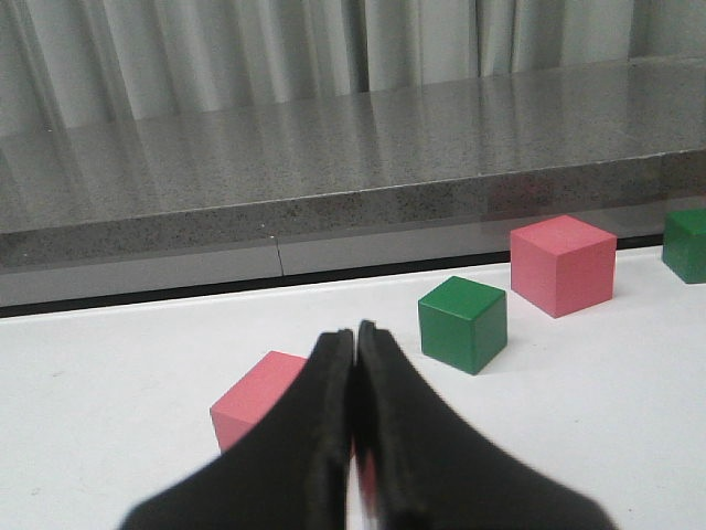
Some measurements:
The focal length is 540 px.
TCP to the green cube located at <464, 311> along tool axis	0.25 m
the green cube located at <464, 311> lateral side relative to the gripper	Right
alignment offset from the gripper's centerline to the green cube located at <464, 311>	Right: 0.08 m, down: 0.11 m
